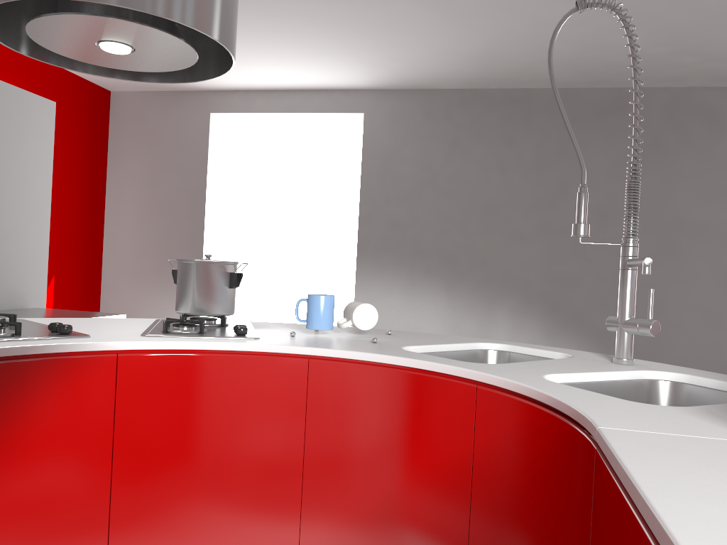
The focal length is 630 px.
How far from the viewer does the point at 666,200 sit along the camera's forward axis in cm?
484

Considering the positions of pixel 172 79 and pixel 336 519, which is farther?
pixel 172 79

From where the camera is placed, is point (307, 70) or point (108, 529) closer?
point (108, 529)

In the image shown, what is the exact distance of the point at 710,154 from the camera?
478 centimetres

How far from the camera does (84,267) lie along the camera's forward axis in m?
5.57

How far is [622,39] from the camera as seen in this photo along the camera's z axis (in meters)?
3.94

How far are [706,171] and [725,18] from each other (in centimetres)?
151

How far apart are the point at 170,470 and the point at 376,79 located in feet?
13.4

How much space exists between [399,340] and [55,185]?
435cm

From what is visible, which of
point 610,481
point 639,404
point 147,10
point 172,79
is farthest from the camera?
point 172,79

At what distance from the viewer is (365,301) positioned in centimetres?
531

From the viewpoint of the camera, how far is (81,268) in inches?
218

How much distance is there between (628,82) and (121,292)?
4.64 meters

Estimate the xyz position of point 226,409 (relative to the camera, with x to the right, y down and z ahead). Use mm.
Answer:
(-342, 342, 1574)

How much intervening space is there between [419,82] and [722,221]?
2553 mm

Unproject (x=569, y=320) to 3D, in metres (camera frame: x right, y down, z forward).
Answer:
(1.63, 0.38, 4.98)

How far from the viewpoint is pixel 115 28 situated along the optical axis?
5.20ft

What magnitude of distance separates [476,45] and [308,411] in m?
3.31

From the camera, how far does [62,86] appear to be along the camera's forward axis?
5.18 metres

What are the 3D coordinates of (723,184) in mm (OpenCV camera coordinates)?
(2718, -668, 4758)

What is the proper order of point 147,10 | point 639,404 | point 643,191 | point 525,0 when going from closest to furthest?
point 639,404 < point 147,10 < point 525,0 < point 643,191

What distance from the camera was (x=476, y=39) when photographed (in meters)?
4.06

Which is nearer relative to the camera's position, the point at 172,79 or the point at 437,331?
the point at 172,79
